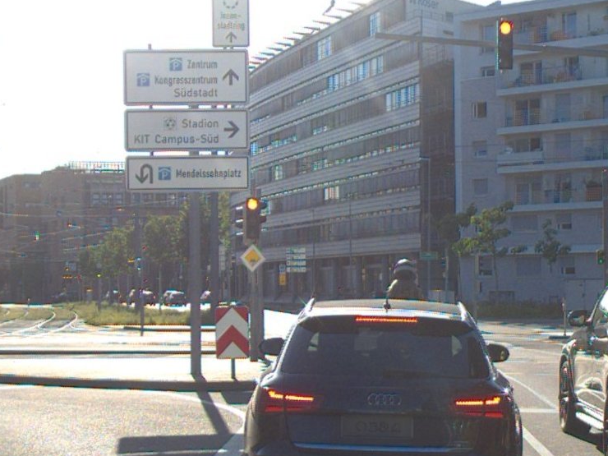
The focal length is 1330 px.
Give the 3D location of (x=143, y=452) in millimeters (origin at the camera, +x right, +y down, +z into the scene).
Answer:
(-1511, 2023, 12642)

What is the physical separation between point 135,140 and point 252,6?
2.80 metres

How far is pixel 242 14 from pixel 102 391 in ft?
20.2

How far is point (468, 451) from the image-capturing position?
26.1 ft

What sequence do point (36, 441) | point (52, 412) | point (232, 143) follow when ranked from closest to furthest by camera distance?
point (36, 441) < point (52, 412) < point (232, 143)

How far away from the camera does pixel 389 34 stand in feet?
76.9

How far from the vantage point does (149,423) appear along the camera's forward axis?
15195 mm

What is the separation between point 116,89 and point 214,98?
1547 millimetres

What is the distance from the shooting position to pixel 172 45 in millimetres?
22040

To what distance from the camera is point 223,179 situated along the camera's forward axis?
2152cm

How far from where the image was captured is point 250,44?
2163 centimetres

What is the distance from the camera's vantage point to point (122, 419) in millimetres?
15730

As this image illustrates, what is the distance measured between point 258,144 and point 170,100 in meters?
1.54

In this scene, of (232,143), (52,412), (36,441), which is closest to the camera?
(36,441)

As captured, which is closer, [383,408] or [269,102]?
[383,408]

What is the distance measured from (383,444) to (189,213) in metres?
67.3

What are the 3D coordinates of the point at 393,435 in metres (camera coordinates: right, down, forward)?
(0.55, 1.20, 8.04)

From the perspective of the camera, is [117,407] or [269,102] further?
[269,102]

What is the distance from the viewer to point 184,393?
18825 mm

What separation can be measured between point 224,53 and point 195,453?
34.2 ft

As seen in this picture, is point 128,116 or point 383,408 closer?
point 383,408

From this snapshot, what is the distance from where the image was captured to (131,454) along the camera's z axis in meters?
12.5

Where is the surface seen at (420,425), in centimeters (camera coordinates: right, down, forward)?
(71, 114, 800)
